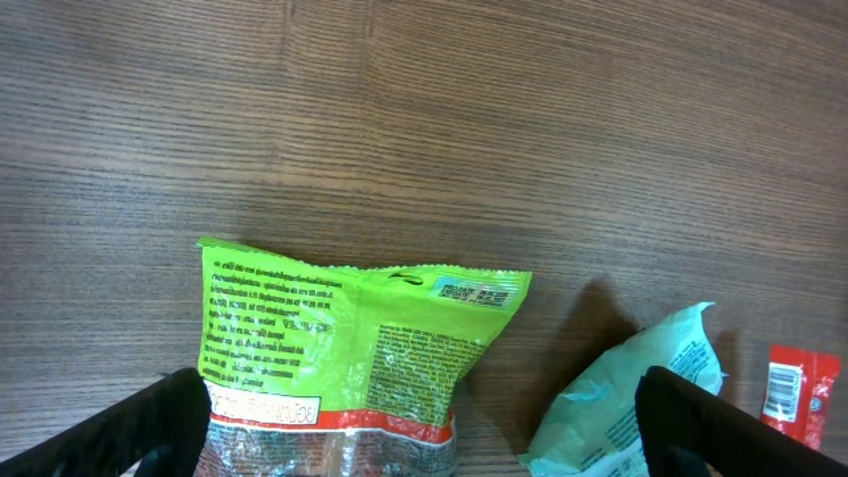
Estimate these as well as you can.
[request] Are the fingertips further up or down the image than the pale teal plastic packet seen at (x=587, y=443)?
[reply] up
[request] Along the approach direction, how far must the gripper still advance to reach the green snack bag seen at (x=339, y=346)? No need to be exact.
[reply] 7 centimetres
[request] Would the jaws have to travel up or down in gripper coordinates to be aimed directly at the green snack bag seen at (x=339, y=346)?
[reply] down
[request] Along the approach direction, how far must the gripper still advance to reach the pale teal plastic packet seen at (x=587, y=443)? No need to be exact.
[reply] 8 centimetres
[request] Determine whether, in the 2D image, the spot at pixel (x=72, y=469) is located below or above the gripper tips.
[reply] below
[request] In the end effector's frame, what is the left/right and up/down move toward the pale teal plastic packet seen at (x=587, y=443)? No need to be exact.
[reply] 8 centimetres right; 11 centimetres down
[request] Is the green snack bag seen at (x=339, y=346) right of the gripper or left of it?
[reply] left
